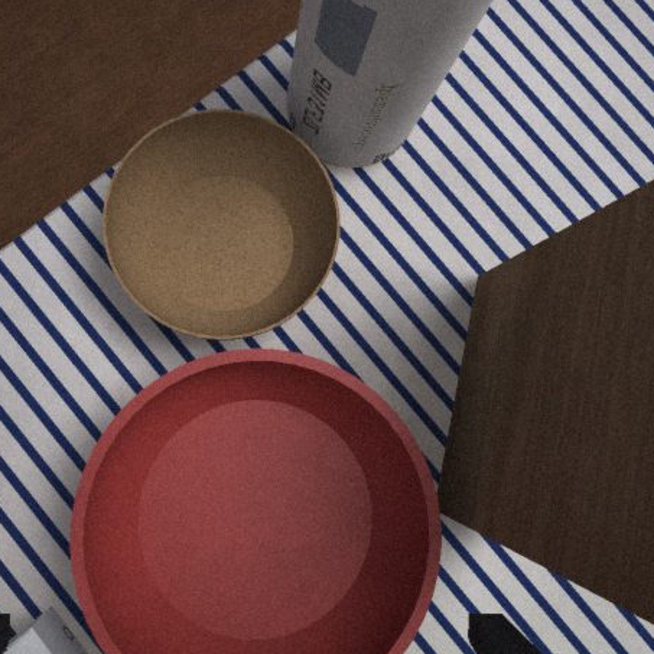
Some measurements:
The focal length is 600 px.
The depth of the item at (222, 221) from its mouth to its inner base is 27 millimeters.
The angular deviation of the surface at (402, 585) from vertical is 20°.
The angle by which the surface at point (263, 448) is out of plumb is 90°.
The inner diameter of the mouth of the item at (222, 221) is 81 millimeters.
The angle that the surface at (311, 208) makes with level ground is 56°.
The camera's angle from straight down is 11°.
